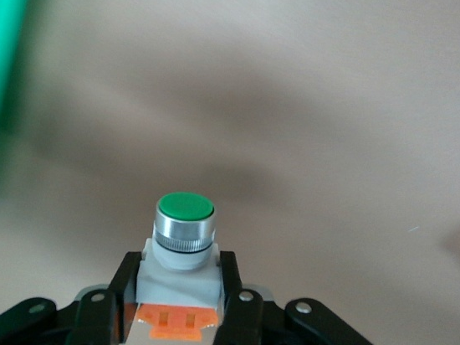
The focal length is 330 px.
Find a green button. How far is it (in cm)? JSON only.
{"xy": [181, 206], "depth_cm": 15.2}
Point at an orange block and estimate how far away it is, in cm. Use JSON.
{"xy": [179, 323], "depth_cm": 14.7}
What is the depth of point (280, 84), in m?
0.226
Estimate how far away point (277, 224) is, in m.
0.268
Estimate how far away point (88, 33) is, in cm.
22.4
